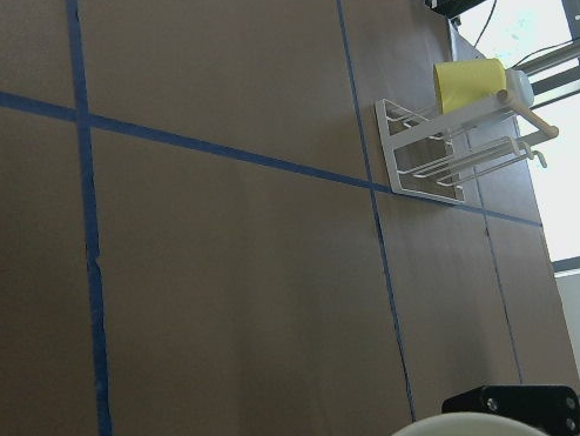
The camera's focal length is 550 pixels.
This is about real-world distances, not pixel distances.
<question>How far is the spot at column 155, row 49 away from the spot at column 133, row 386?</question>
<answer>10.7 in</answer>
<question>Which is closer: the spot at column 415, row 302, the spot at column 179, row 199?</question>
<answer>the spot at column 179, row 199</answer>
<question>Not the pixel distance, the real one: how far is the spot at column 78, row 40 from the spot at column 415, row 302?</question>
<answer>19.6 in</answer>
<question>How much distance separates the camera from the spot at column 155, row 49?</question>
<answer>18.2 in</answer>
<question>Estimate, in the real 3D scene, the distance from the spot at column 485, row 199 to the spot at column 179, row 199.</question>
<answer>29.3 in</answer>
<question>depth from camera for the spot at column 68, row 314</question>
<answer>13.6 in</answer>
<question>Depth to the spot at column 133, row 386, please.</question>
<answer>14.4 in</answer>
